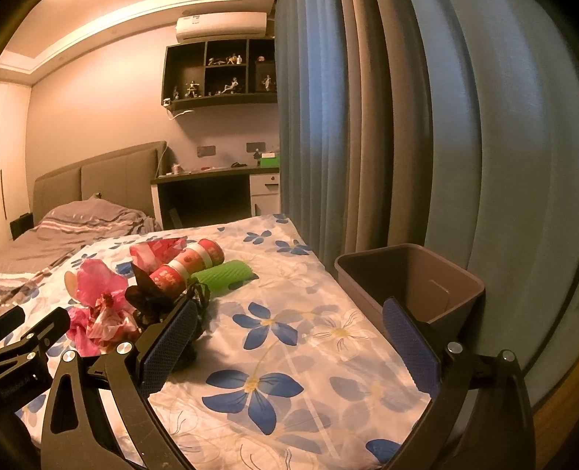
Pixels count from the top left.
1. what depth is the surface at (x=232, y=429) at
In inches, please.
approx. 6.1 in
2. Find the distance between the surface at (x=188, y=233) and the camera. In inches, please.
approx. 28.0 in
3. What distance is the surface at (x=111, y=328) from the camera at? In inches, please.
approx. 7.9 in
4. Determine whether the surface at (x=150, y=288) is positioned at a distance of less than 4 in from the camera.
nope
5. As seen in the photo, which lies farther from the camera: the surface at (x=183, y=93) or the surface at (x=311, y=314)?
the surface at (x=183, y=93)
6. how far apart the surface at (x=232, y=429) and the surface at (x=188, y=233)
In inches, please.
approx. 25.8 in
